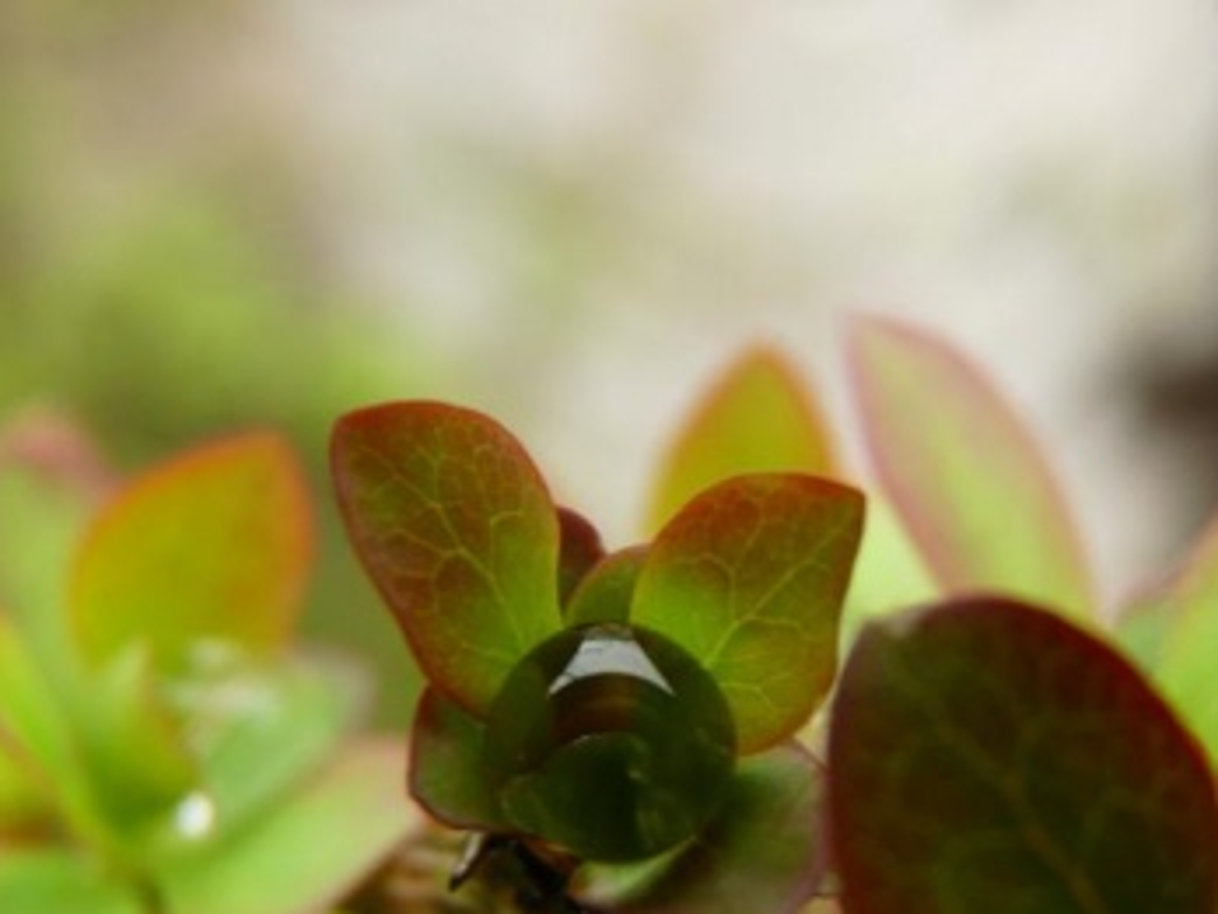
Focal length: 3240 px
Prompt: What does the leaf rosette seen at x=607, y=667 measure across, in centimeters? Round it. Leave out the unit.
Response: 1

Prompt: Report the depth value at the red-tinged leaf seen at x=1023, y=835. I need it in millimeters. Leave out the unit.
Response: 60

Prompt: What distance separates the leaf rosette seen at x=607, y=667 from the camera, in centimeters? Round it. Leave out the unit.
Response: 6

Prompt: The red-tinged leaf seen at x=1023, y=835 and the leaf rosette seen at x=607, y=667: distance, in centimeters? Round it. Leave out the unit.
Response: 1

